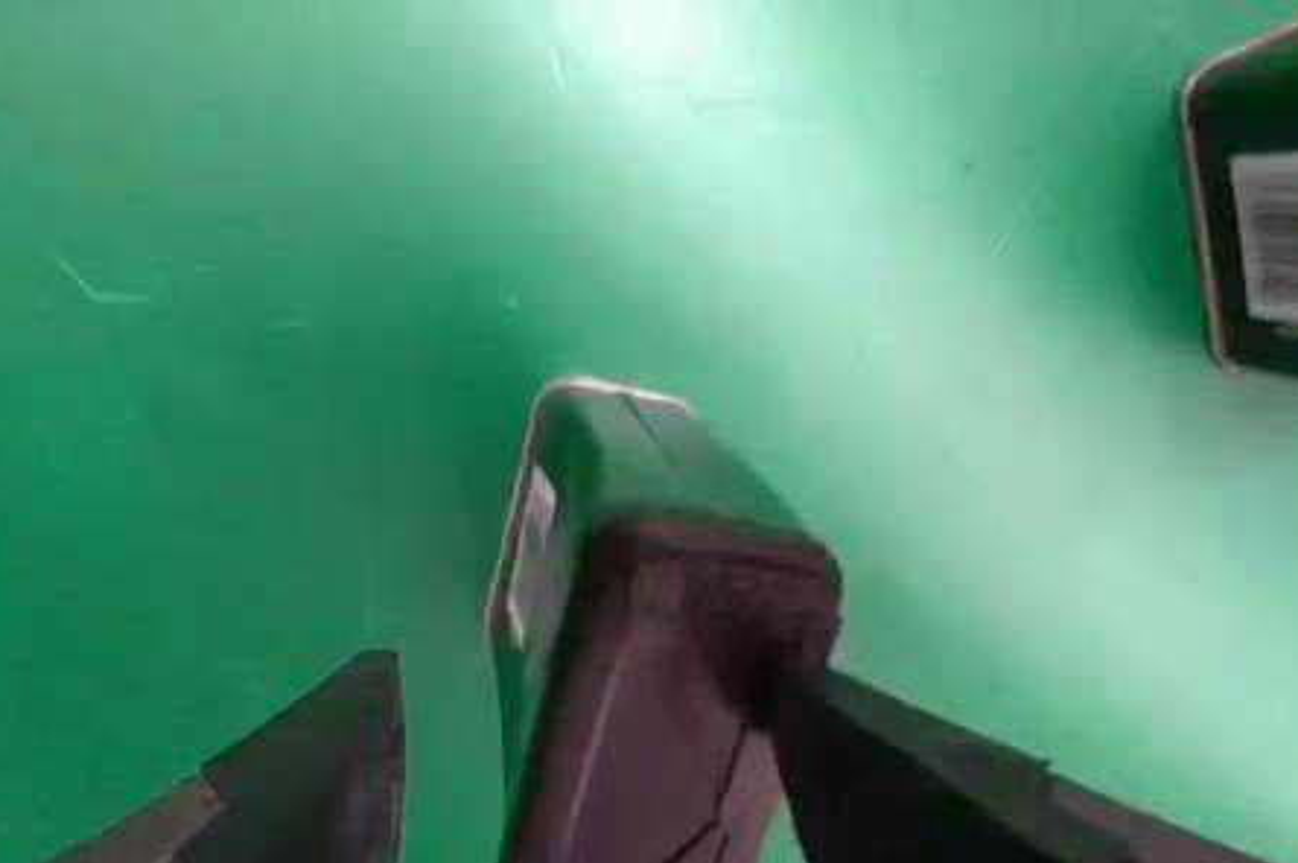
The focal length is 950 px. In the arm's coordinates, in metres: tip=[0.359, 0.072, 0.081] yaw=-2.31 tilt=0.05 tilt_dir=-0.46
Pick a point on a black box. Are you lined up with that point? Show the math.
Black box: at (631, 686)
Spot straight below the gripper: (603, 693)
Offset right in the picture ≈ 0.003 m
Offset up in the picture ≈ 0.003 m
Picture right, in the arm's axes = (cos(yaw), sin(yaw)) = (cos(-2.31), sin(-2.31)) = (-0.674, -0.739)
Picture up, in the arm's axes = (-sin(yaw), cos(yaw)) = (0.739, -0.674)
Move = offset right × picture right + offset up × picture up = 0.003 × (-0.674, -0.739) + 0.003 × (0.739, -0.674) = (0.000, -0.004) m
Goal = tip + move = (0.359, 0.072) + (0.000, -0.004) = (0.359, 0.068) m
Length of the move = √(0.000² + (-0.004)²) = 0.004 m
Lined up (within 0.02 m)? 0.004 < 0.02, so yes
